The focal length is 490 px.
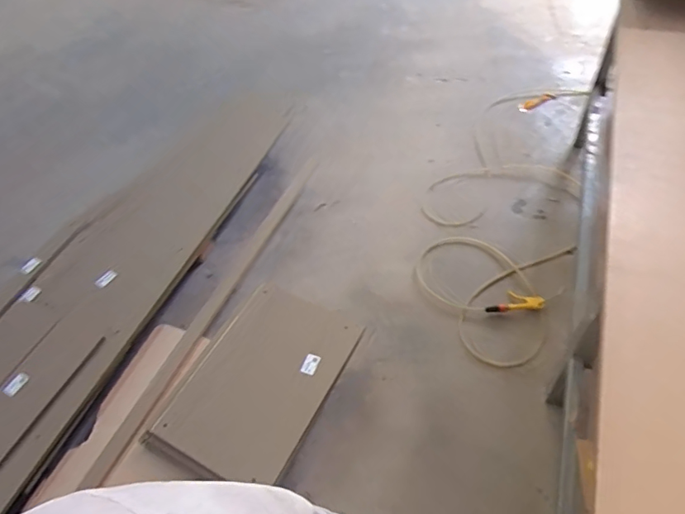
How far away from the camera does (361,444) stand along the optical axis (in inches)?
56.96

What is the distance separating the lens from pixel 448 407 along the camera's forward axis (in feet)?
4.96

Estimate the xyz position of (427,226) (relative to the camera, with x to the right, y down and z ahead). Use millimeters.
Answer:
(331, -121, 1905)

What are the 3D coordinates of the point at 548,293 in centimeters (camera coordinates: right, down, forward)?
(70.0, 12.5, 166.8)

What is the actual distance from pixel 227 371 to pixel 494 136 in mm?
1554

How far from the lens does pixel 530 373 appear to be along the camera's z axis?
152.3 centimetres

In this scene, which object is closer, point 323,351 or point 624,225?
point 624,225

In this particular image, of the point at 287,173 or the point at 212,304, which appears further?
the point at 287,173

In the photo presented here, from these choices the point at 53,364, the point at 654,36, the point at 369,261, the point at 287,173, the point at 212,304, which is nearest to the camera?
the point at 654,36

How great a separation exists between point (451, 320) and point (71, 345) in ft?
3.96

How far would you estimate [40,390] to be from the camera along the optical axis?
1427mm

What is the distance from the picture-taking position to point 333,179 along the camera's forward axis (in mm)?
2060

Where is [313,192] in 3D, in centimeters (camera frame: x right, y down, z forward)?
(-11.9, -26.3, 201.3)

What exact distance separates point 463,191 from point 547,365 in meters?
0.78

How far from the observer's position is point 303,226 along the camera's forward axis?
1.99 meters

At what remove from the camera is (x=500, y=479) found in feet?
4.47

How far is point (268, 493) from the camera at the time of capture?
12.33 inches

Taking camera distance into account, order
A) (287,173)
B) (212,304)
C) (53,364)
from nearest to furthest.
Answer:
(53,364) < (212,304) < (287,173)

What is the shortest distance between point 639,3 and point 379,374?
132.3cm

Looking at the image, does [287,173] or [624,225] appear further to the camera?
[287,173]

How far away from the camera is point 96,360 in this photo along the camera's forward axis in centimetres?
148.4

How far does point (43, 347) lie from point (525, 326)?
1511 mm

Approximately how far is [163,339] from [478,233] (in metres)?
1.19
